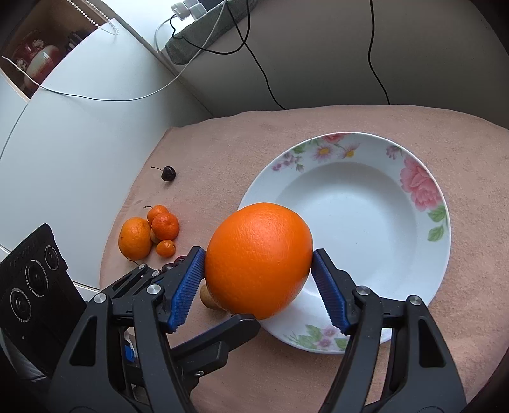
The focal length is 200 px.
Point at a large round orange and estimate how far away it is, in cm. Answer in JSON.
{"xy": [258, 259], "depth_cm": 9.5}
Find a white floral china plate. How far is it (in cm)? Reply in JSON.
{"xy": [414, 286], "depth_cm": 8.9}
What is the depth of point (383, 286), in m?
0.11
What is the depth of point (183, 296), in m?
0.08
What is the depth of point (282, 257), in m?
0.10
